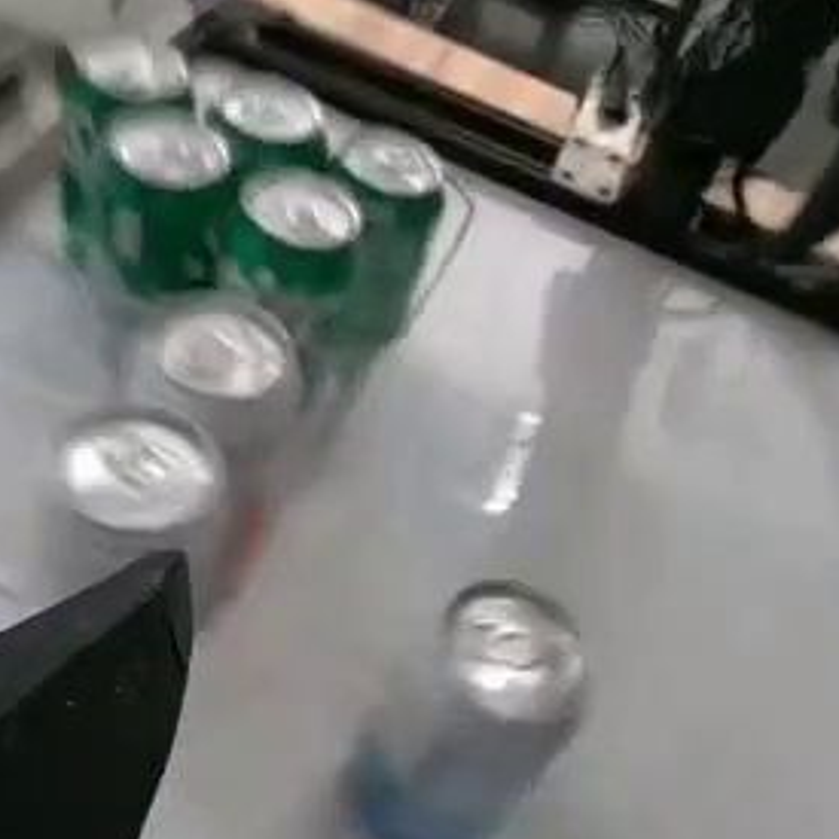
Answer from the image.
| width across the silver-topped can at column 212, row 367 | 6.6 cm. |
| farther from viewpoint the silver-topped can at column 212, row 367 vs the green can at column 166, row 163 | The green can. |
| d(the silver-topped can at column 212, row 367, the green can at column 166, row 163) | 12.8 cm. |
